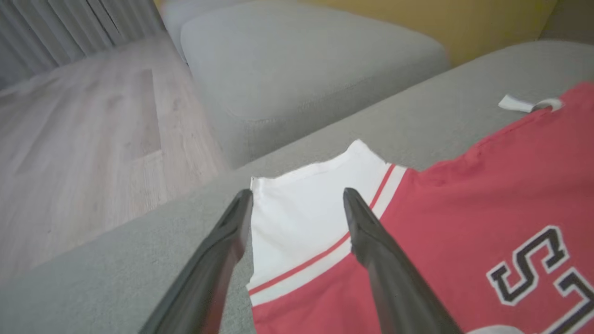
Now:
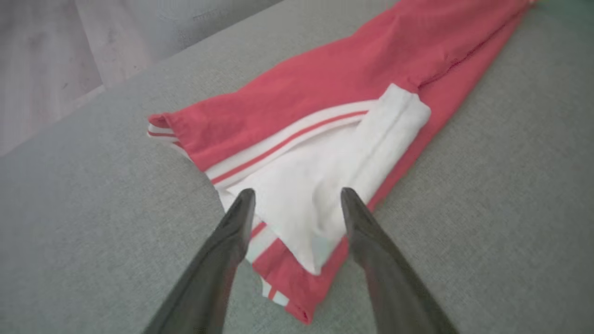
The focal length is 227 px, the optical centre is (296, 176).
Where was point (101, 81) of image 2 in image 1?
[160, 146]
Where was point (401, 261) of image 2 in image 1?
on the gripper
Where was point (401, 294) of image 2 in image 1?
on the gripper
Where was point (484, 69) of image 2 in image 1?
out of view
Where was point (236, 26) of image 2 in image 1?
[315, 151]
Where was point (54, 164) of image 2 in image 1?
[94, 323]
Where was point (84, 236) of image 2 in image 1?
out of view
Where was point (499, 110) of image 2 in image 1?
out of view
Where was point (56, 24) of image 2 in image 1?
[132, 89]
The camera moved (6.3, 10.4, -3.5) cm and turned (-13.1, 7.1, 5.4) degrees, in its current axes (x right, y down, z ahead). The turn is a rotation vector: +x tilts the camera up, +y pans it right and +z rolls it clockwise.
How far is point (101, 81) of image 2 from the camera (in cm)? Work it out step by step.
In image 1: (160, 146)
Lens distortion: too large to triangulate
Estimated depth ≈ 89.6 cm
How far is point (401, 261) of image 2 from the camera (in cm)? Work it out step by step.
In image 1: it moves with the camera, so can't triangulate
Estimated depth ≈ 6.9 cm
